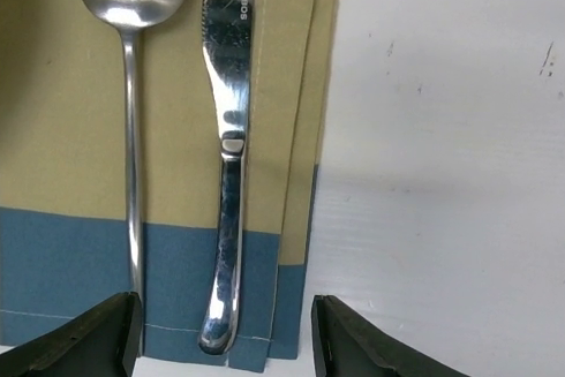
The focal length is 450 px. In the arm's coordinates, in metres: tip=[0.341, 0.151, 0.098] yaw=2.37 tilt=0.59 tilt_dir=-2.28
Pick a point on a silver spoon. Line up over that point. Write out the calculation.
Silver spoon: pixel (133, 2)
Where the gripper would land: (237, 239)
Error right in the picture ≈ -0.042 m
Error up in the picture ≈ 0.105 m
Picture right, in the arm's axes = (cos(yaw), sin(yaw)) = (cos(2.37), sin(2.37)) = (-0.717, 0.697)
Picture up, in the arm's axes = (-sin(yaw), cos(yaw)) = (-0.697, -0.717)
Move = error right · picture right + error up · picture up = -0.042 · (-0.717, 0.697) + 0.105 · (-0.697, -0.717) = (-0.043, -0.105) m
New position = tip + move = (0.341, 0.151) + (-0.043, -0.105) = (0.298, 0.046) m
Distance to move = √((-0.043)² + (-0.105)²) = 0.113 m
Lined up already (within 0.02 m)? 0.113 ≥ 0.02, so no
